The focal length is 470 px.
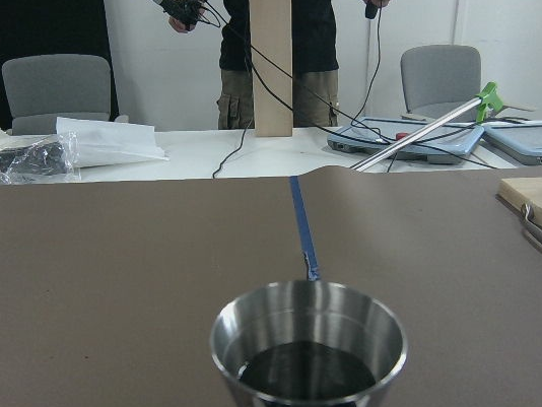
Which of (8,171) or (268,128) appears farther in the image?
(268,128)

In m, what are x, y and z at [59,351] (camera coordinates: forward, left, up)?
(0.289, 0.130, -0.091)

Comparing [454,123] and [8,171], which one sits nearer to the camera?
[8,171]

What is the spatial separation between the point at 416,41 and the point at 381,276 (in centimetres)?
230.0

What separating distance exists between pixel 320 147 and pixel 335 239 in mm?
679

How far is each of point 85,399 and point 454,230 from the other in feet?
1.074

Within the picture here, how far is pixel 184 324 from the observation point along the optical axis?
1.018 feet

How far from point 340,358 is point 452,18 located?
254.7 centimetres

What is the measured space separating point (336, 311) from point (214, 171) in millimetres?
795

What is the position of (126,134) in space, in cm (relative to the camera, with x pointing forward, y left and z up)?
(102.7, 31.2, 14.9)

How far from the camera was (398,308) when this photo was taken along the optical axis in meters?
0.319

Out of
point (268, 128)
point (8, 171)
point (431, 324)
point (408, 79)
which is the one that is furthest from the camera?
point (408, 79)

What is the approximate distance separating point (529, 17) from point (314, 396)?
273.5 cm

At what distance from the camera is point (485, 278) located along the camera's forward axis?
13.77 inches

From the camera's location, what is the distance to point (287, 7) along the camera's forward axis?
105.9 cm

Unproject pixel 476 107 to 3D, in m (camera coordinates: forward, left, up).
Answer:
(1.100, -0.478, 0.224)

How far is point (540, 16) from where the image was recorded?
2358 millimetres

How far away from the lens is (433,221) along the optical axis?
0.445m

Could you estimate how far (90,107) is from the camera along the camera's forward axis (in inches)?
83.55

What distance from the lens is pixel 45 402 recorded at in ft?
0.821

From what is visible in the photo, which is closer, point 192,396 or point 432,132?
point 192,396

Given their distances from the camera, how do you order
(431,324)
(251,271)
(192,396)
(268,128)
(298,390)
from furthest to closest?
1. (268,128)
2. (251,271)
3. (431,324)
4. (192,396)
5. (298,390)

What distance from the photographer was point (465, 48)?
208.7cm
